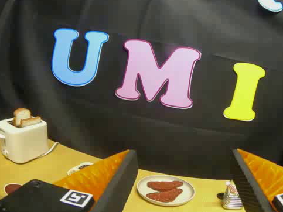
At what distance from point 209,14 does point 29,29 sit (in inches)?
41.70

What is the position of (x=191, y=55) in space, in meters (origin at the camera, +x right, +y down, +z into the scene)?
(0.212, -0.251, 0.784)

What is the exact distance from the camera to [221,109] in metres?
0.786

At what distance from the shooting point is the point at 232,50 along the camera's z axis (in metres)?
0.741

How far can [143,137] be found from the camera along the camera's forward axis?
87.9 centimetres

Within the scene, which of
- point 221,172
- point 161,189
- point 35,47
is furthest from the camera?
point 35,47

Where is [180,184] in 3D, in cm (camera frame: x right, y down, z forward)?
(12.2, 33.7, 65.0)

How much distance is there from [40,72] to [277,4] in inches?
52.81

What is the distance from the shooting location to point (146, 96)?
849 millimetres

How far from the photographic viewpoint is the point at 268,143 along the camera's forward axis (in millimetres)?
758

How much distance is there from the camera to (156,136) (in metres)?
0.864

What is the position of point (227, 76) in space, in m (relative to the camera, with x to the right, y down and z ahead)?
(0.368, -0.141, 0.762)

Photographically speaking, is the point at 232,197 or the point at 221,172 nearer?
the point at 232,197

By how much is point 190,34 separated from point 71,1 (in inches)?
27.96

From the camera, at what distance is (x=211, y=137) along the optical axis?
2.669ft

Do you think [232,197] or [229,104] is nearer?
[232,197]

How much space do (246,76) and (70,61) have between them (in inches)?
33.55

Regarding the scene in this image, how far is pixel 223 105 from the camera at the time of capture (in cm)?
78.3

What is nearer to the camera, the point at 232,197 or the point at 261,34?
the point at 232,197

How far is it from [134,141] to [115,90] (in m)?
0.281

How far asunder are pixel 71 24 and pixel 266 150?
1.231 meters

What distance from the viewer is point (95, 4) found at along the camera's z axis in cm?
85.3

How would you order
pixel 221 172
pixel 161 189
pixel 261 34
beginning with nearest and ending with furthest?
pixel 161 189, pixel 261 34, pixel 221 172
